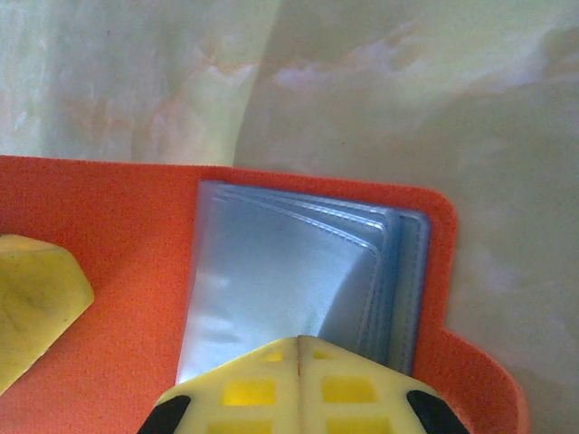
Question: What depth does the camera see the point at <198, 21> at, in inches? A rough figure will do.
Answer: 5 in.

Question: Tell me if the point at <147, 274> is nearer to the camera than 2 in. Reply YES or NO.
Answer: NO.

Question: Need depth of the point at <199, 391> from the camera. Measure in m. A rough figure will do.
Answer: 0.07 m.

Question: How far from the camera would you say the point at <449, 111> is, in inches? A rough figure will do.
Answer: 3 in.

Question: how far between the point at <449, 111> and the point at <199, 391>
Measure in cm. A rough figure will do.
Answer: 7 cm.

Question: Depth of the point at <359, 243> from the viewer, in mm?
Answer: 84 mm.

